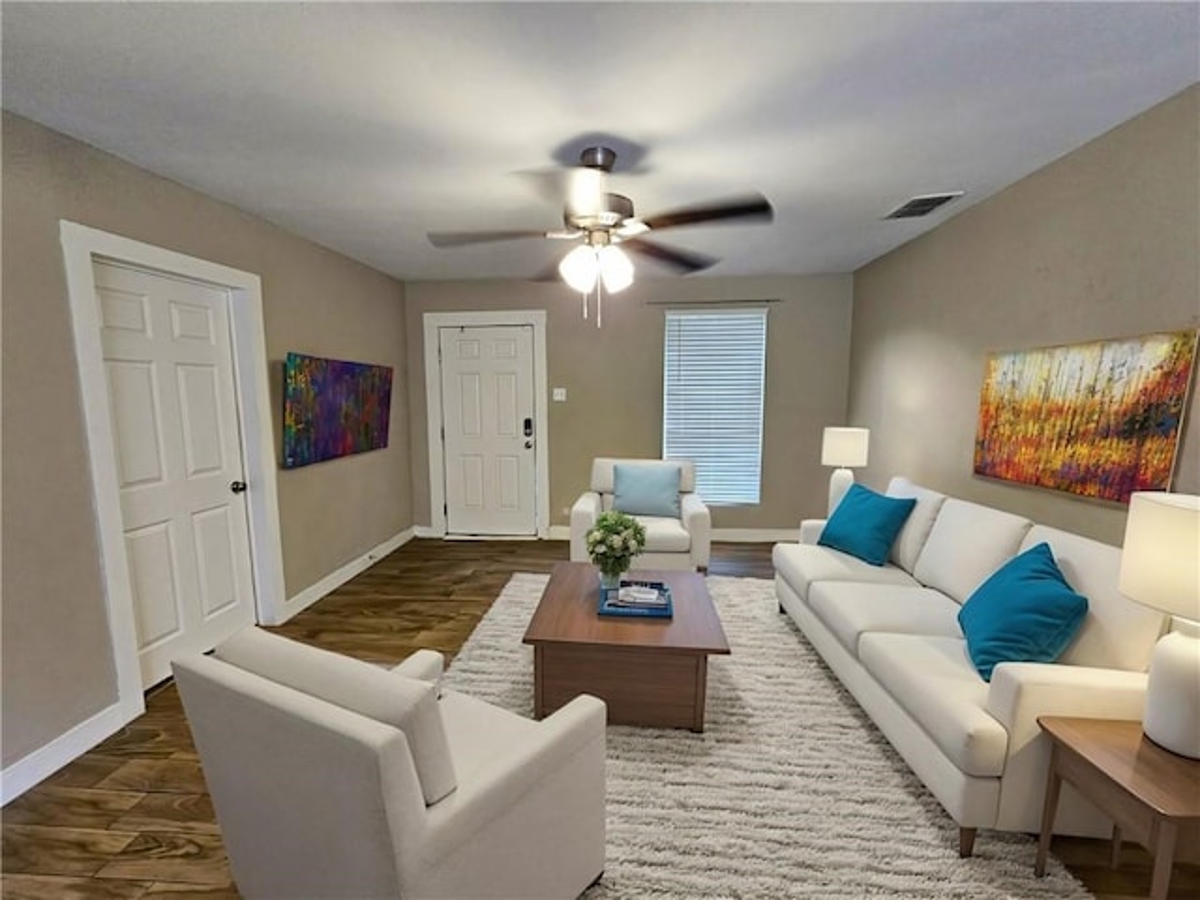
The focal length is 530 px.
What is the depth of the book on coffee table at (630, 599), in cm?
246.5
